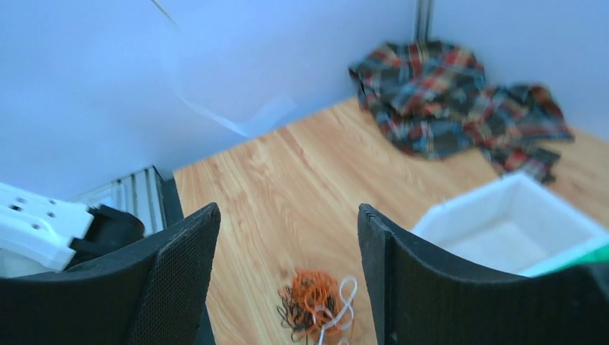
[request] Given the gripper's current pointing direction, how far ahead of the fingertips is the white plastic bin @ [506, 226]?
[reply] That'd be 5.6 inches.
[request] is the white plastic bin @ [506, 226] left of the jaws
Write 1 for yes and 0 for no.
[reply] 0
